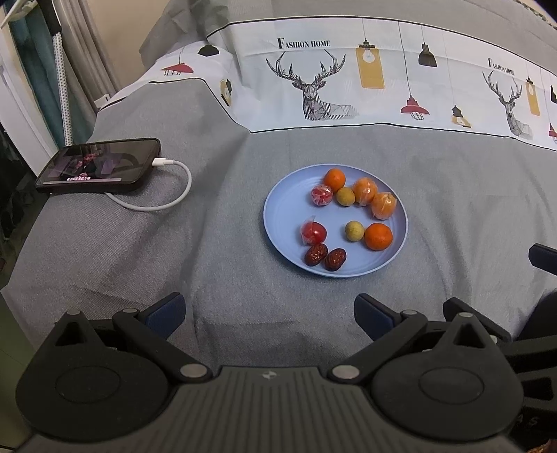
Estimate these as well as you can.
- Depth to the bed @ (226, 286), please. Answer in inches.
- Approximately 11.9 inches.
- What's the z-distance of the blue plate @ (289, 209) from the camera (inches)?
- 14.5 inches, roughly.
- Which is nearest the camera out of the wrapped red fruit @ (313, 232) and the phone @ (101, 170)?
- The phone, I think.
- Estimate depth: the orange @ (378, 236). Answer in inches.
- Depth: 12.1 inches.
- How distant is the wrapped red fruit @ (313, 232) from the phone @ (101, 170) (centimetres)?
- Approximately 25.8 centimetres.
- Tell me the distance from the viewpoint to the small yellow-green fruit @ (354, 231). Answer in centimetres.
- Estimated at 32.0 centimetres.
